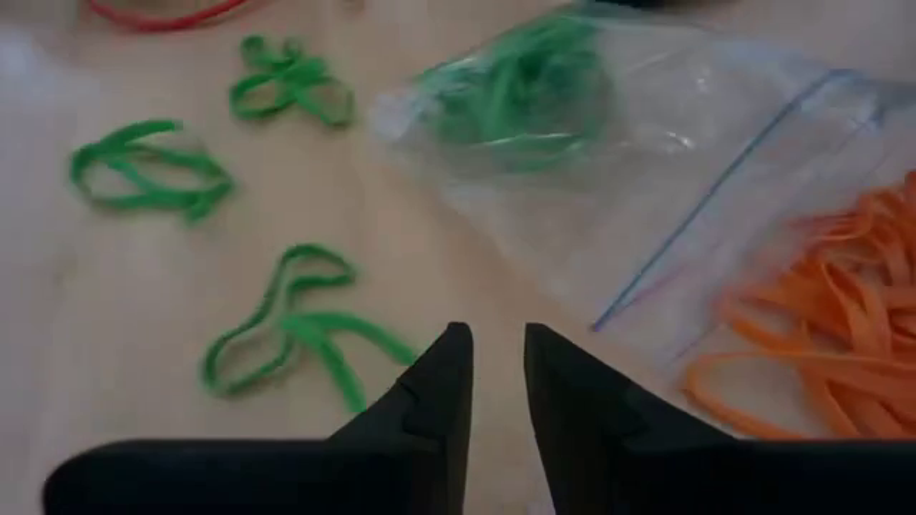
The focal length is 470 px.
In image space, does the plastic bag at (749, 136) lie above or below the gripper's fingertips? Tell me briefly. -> In the photo, the plastic bag at (749, 136) is above the gripper's fingertips.
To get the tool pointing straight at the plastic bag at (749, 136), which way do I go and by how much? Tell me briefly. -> About 12.4 centimetres to the right and 3.7 centimetres up.
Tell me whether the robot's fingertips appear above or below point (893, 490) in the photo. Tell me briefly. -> The robot's fingertips appear above point (893, 490) in the photo.
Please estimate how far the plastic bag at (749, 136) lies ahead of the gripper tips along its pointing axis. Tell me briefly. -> 12.5 centimetres in the pointing direction.
